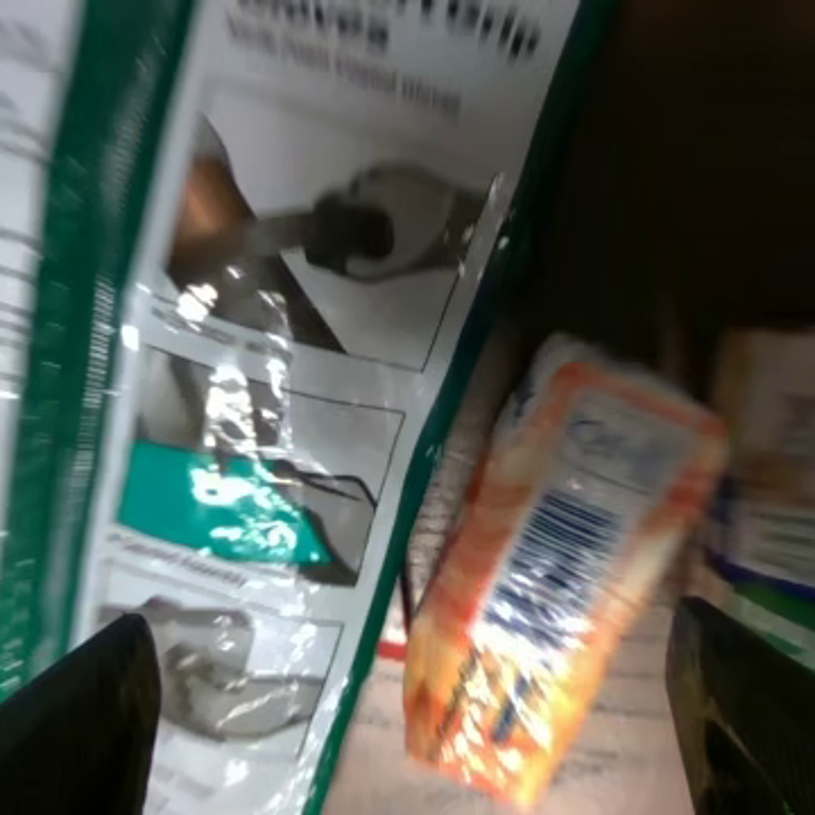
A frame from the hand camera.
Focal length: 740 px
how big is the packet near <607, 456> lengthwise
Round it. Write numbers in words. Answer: eight centimetres
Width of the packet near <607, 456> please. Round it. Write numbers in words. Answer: three centimetres
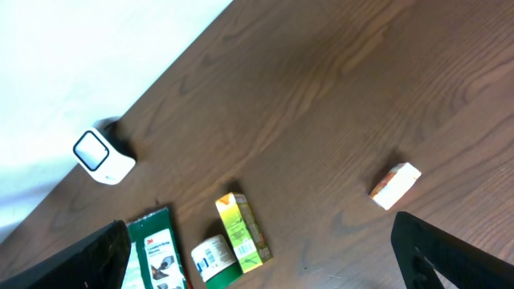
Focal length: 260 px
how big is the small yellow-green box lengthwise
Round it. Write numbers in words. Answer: thirteen centimetres
